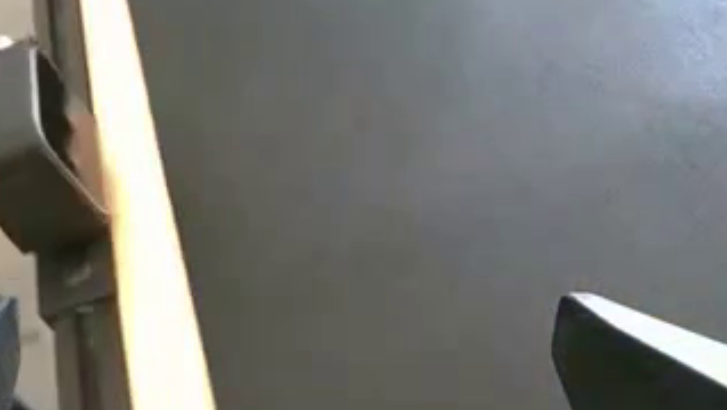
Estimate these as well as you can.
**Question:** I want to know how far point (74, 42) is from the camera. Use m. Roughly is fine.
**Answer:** roughly 0.29 m

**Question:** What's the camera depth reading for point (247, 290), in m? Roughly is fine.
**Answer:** roughly 0.22 m

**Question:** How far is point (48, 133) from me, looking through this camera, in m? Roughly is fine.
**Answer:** roughly 0.19 m

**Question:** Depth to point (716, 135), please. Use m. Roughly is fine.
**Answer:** roughly 0.23 m

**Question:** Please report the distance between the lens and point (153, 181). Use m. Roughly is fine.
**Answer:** roughly 0.24 m

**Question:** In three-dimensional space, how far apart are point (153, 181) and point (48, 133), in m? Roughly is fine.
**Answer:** roughly 0.05 m

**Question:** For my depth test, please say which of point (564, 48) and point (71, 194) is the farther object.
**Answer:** point (564, 48)

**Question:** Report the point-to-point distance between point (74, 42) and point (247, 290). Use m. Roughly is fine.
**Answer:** roughly 0.15 m

